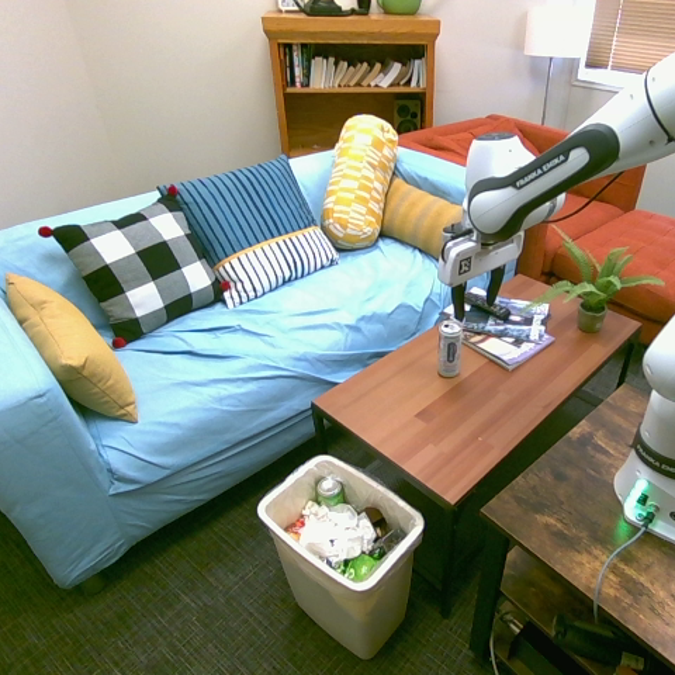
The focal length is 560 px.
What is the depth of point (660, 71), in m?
0.67
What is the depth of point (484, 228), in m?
0.85
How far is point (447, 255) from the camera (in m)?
0.98
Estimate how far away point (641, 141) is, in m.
0.70
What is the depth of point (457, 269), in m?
0.99
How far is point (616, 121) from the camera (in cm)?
70.4
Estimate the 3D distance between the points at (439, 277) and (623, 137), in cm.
40.5
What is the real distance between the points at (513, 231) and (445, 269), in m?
0.19
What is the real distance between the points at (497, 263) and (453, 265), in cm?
12.3
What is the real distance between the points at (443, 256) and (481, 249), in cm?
8.5
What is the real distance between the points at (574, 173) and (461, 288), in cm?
35.1
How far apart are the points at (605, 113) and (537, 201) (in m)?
0.14
